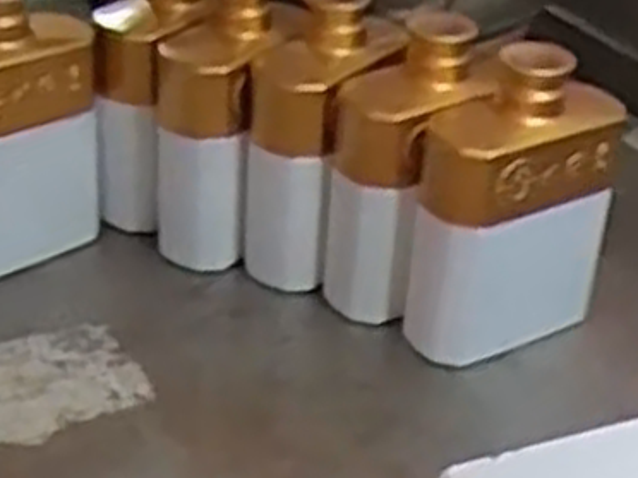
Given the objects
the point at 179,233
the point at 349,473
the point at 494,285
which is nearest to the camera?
the point at 349,473

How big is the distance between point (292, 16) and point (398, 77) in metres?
0.083

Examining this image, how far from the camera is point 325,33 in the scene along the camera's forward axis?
66.2cm

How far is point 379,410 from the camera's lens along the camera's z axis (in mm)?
630

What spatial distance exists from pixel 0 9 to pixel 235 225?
0.593 ft

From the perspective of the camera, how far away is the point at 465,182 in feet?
1.986

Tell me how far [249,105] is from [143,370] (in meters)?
0.155

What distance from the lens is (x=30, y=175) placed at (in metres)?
0.744

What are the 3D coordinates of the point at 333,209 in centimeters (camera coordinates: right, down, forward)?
(0.8, -1.6, 67.2)

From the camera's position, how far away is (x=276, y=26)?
0.688 m

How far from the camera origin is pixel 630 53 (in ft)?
2.779

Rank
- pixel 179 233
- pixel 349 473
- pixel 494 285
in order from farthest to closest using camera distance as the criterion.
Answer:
pixel 179 233 > pixel 494 285 > pixel 349 473

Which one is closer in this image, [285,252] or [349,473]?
[349,473]

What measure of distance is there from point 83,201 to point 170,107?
0.113 metres

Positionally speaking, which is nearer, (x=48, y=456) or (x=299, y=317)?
(x=48, y=456)

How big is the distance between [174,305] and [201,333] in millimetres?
28

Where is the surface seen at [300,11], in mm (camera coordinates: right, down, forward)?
(-10, -126, 687)

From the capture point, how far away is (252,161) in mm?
688

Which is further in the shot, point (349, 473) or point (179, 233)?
point (179, 233)

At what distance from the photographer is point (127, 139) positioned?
0.717 meters

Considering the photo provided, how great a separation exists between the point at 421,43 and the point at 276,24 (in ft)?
0.291

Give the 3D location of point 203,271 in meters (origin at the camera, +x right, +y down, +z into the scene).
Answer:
(-0.069, 0.019, 0.737)

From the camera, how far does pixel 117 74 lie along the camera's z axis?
70.5 cm
